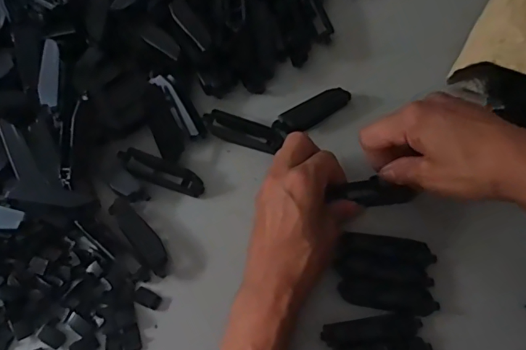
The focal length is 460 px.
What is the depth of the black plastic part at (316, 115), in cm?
41.1
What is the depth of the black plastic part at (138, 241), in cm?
37.8
